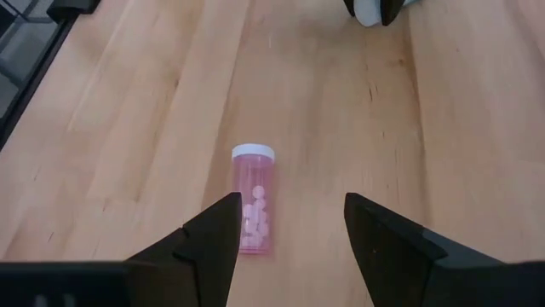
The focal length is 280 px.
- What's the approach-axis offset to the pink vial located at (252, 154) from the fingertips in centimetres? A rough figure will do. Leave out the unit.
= 6
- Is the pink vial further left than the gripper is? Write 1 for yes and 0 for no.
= 1
